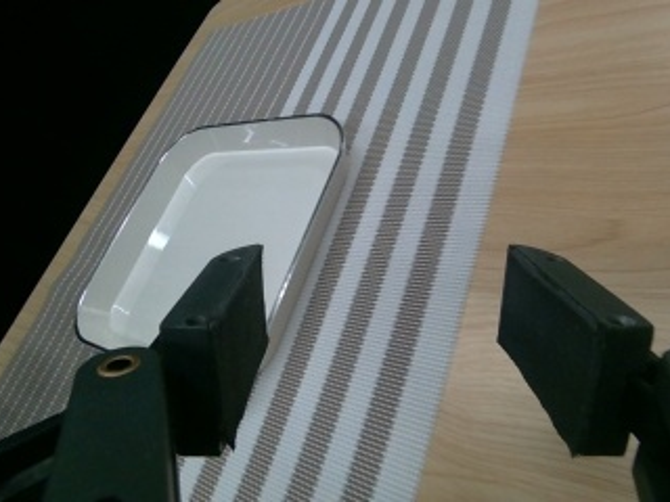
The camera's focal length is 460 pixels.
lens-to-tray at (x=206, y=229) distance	27.6 centimeters
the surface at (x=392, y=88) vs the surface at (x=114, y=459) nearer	The surface at (x=114, y=459)
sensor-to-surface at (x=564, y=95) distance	19.5 centimeters
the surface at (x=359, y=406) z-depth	17.2 centimeters
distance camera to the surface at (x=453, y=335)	16.7 centimeters
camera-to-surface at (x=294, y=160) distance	26.6 centimeters
